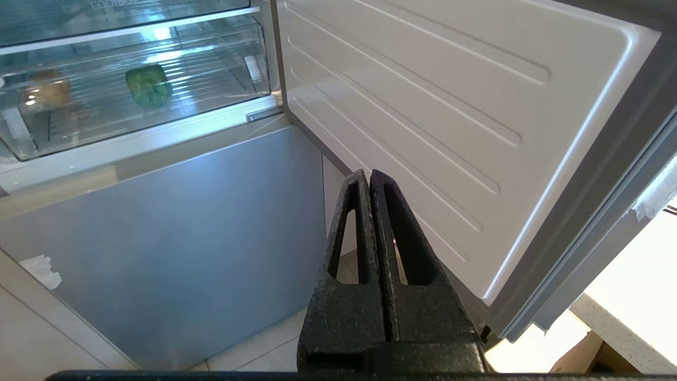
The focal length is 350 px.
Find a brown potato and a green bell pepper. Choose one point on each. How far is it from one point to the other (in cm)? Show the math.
Brown potato: pixel (49, 91), depth ≈ 55.9 cm
Green bell pepper: pixel (148, 85), depth ≈ 62.7 cm
Offset across the image ≈ 12.8 cm
Depth offset = 62.7 - 55.9 = 6.8 cm
Straight-line distance = √(offset across the image² + depth offset²) = √(12.8² + 6.8²) = 14.5 cm
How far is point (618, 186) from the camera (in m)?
0.24
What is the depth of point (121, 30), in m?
0.56
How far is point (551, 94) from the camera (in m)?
0.25
